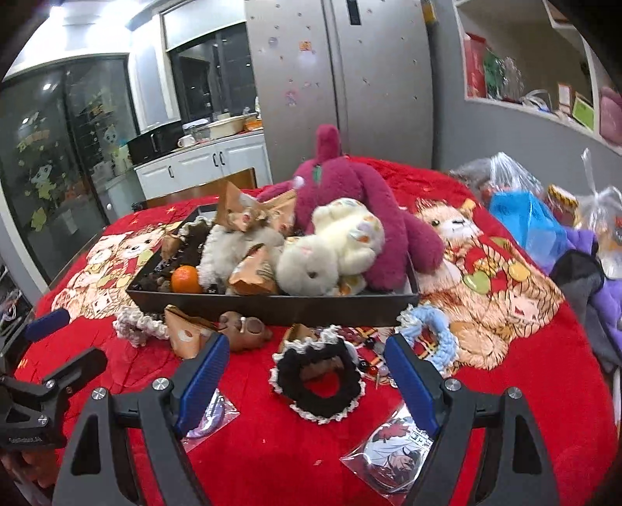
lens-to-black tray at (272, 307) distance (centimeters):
20
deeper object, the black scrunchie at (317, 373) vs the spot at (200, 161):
spot at (200, 161)
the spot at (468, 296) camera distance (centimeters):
21
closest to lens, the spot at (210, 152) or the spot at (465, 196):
spot at (465, 196)
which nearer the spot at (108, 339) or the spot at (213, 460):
spot at (213, 460)
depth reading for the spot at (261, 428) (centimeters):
14
